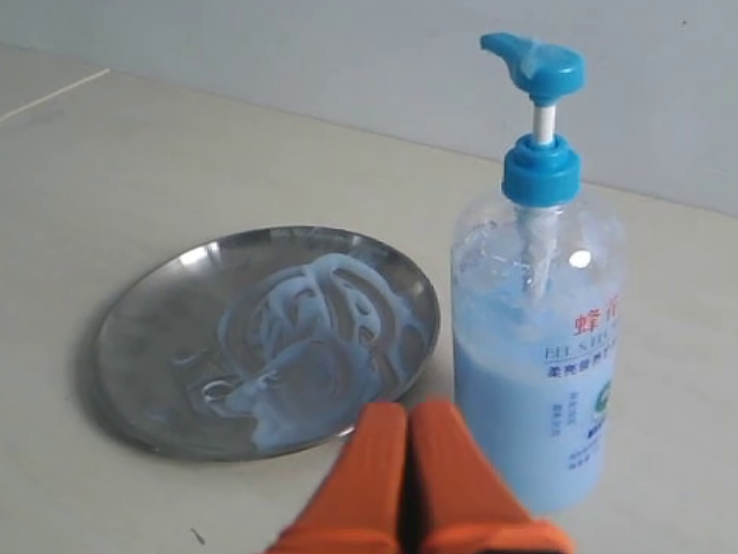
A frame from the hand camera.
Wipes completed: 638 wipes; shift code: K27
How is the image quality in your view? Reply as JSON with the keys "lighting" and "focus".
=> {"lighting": "soft and slightly dim, but adequate", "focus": "somewhat soft overall, with the nearest parts blurry"}
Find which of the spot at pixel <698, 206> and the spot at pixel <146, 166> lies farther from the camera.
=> The spot at pixel <146, 166>
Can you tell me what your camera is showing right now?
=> My orange gripper fingers are in front of a pale surface holding a round metal plate smeared with a pale blue substance and a clear pump bottle partly filled with light blue liquid.
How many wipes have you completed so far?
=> I have completed 638 wipes so far.
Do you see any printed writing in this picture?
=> Yes, there is printed writing in view.
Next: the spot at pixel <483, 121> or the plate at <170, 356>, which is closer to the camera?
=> The plate at <170, 356>
